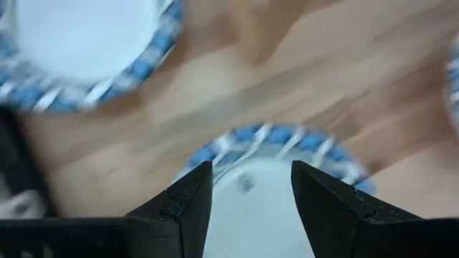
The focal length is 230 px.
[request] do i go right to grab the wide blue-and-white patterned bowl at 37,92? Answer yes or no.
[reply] no
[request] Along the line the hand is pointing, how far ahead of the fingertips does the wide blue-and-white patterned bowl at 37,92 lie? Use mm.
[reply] 74mm
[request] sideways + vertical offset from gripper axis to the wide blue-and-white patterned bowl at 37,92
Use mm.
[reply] 155mm left, 25mm up
